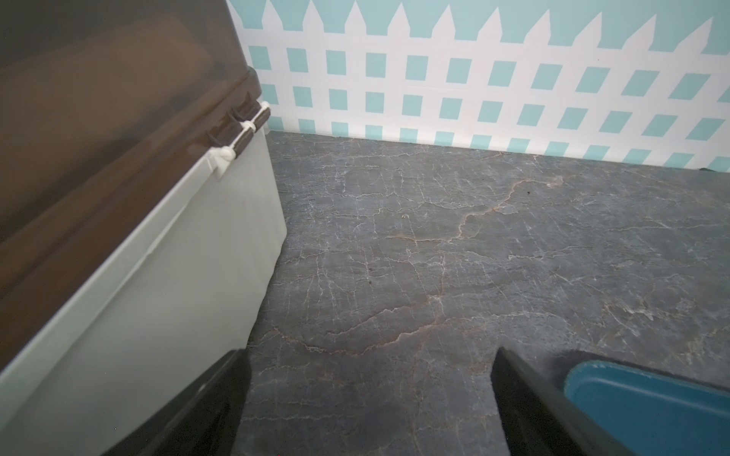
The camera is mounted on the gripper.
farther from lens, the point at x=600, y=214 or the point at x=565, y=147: the point at x=565, y=147
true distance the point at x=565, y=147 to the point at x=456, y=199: 25.1 centimeters
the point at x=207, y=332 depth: 13.3 centimeters
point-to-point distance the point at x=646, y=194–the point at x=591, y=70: 16.6 centimeters
